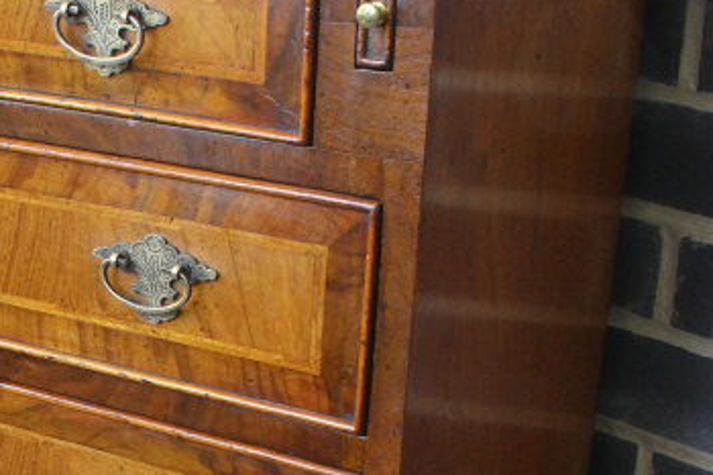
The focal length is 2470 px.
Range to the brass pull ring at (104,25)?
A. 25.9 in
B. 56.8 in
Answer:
B. 56.8 in
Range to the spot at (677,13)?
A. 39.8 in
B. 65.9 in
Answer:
B. 65.9 in
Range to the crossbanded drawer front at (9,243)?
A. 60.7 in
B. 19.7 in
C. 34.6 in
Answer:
A. 60.7 in
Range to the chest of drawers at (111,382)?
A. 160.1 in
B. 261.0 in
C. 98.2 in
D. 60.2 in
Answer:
D. 60.2 in
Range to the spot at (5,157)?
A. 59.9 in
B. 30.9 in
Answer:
A. 59.9 in
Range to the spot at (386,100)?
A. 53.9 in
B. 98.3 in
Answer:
A. 53.9 in
